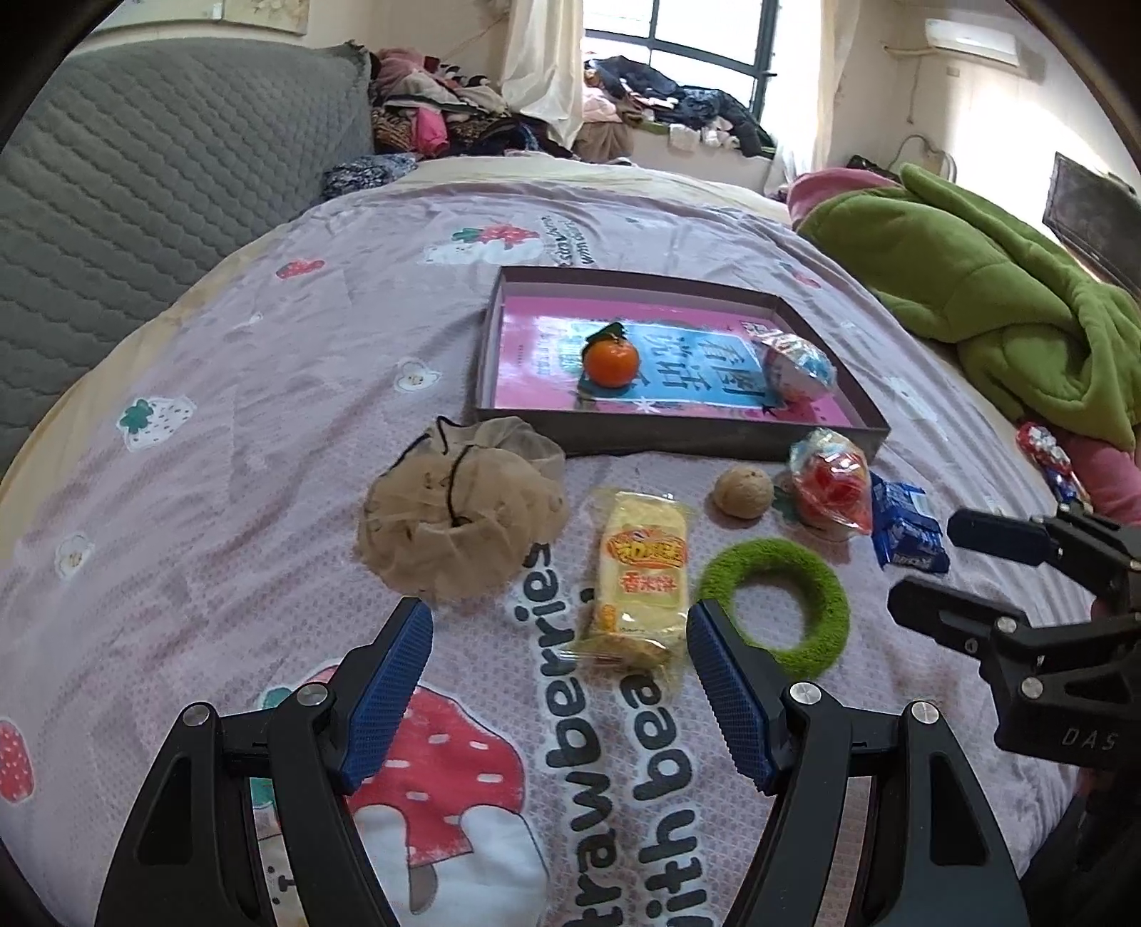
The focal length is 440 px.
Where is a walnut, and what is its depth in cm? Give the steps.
Location: (744, 490)
Endpoints: (732, 519), (753, 466)
Span in pixels = sqrt((753 - 732)**2 + (519 - 466)**2) = 57 px
Real span ~ 3.0 cm
Distance from the camera = focal length * real span / span in pixels = 440 * 3.0 / 57 = 23.2 cm
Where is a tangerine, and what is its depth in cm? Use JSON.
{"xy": [610, 359], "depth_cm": 29.0}
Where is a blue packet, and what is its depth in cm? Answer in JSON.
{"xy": [906, 532], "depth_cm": 20.4}
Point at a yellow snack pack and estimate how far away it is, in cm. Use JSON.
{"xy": [641, 570], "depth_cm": 18.0}
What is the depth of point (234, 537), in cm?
18.9
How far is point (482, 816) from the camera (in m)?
0.123
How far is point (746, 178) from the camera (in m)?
2.185
